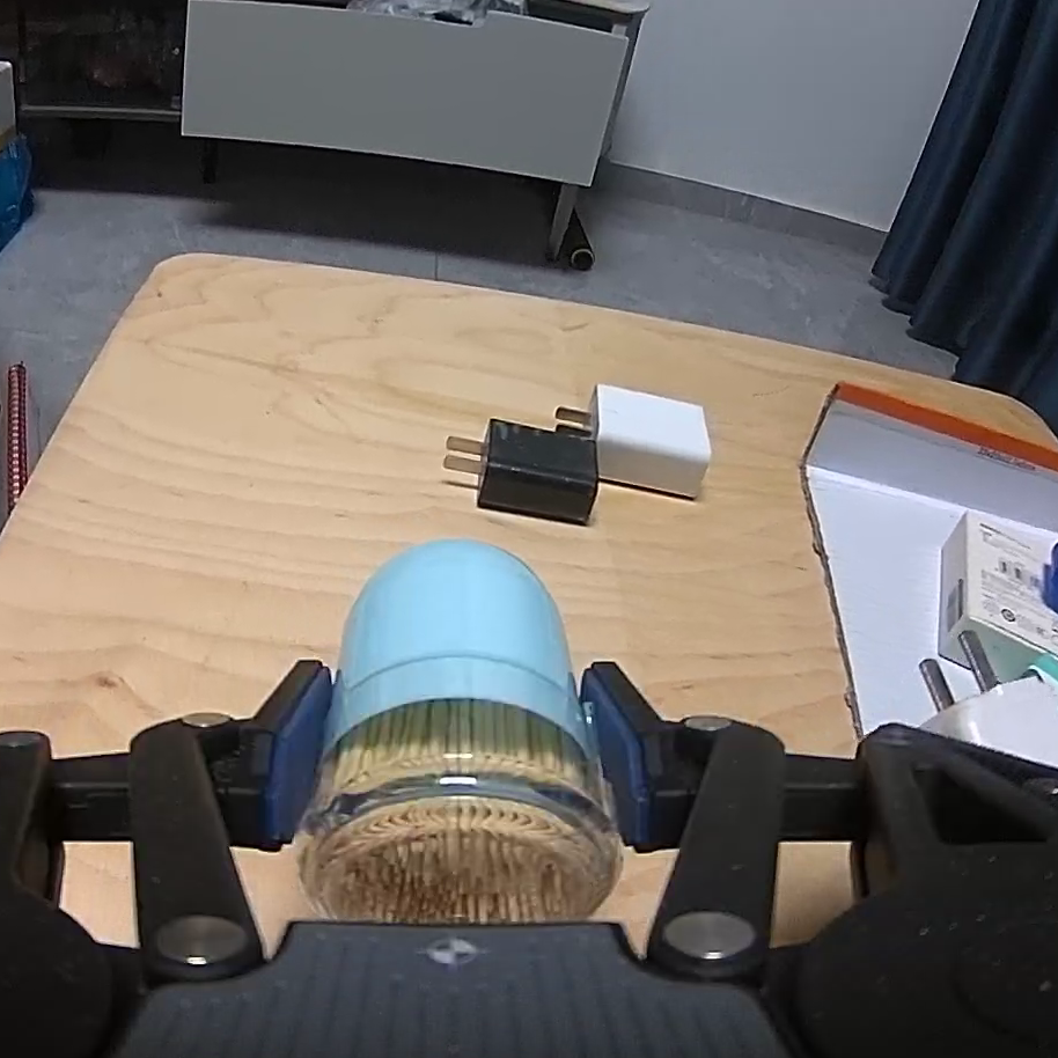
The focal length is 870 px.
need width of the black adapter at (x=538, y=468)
It measures about 1.4 inches.
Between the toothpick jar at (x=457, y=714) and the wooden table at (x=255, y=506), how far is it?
~8.2 inches
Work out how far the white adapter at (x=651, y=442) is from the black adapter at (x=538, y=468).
About 2.0 inches.
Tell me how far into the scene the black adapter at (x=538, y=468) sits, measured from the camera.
Maybe 12.7 inches.
